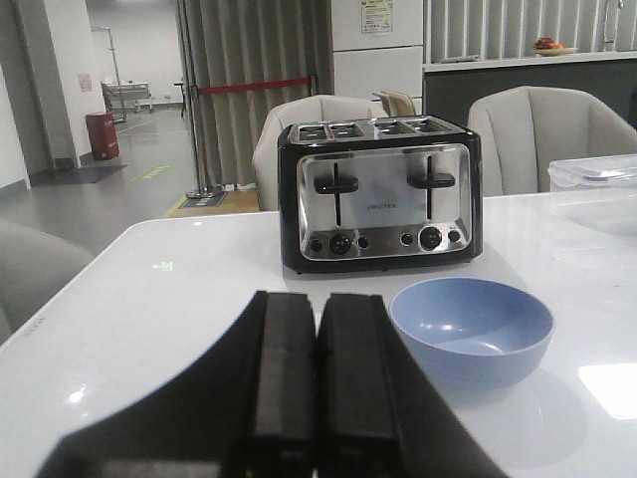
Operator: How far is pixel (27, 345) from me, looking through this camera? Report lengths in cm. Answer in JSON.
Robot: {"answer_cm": 52.9}
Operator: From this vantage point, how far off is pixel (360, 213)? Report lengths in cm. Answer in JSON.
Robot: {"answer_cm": 61.5}
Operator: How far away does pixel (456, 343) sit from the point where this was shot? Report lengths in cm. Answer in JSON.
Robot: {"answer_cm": 46.4}
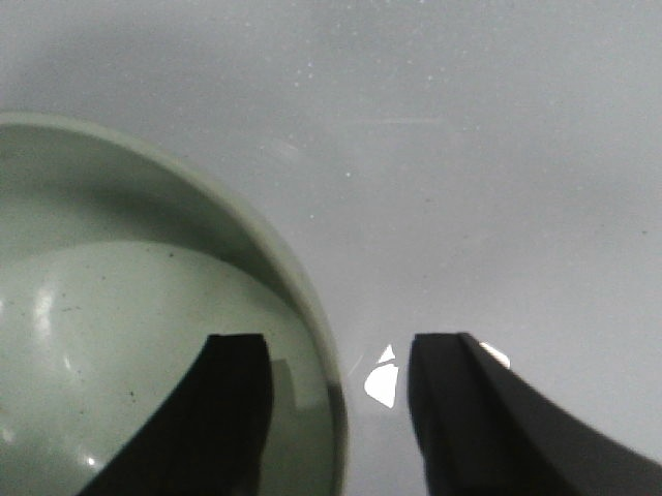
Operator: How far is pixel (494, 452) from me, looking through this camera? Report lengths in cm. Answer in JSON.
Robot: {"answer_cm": 7.5}
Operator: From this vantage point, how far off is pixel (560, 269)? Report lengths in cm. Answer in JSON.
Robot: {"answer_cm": 15.3}
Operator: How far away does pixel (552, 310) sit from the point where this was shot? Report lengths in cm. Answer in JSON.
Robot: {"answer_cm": 15.6}
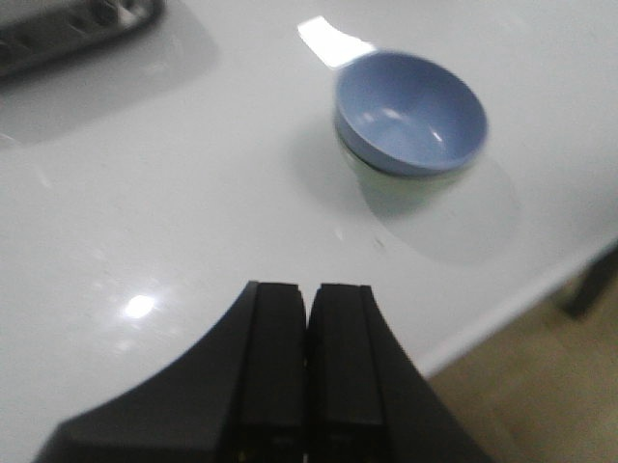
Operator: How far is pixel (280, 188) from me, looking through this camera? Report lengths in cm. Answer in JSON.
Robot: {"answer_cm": 44.8}
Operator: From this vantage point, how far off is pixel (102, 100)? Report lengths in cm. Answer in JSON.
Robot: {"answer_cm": 52.2}
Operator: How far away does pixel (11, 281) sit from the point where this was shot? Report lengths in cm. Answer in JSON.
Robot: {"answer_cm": 39.6}
